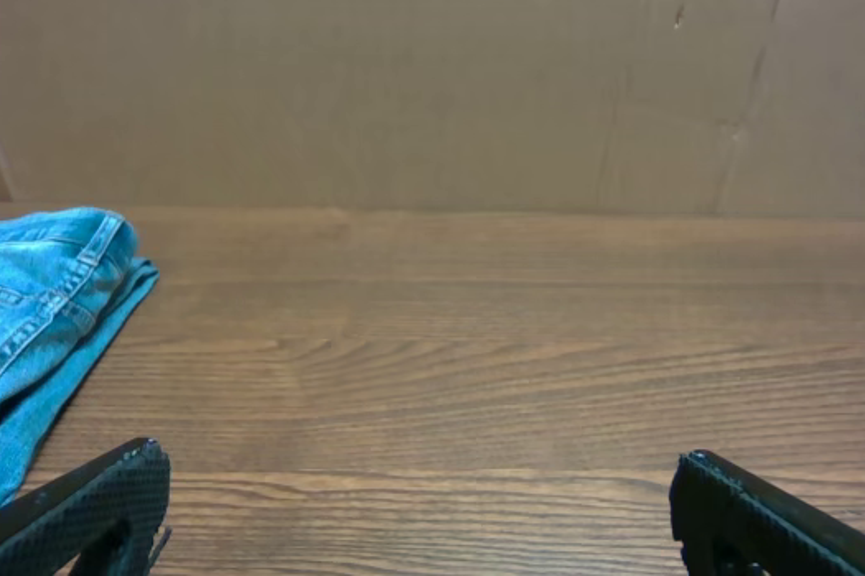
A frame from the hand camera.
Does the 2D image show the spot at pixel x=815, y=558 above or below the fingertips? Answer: Below.
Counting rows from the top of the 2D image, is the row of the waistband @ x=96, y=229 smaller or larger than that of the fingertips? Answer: Smaller.
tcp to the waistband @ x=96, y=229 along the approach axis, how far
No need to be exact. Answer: 11 inches.
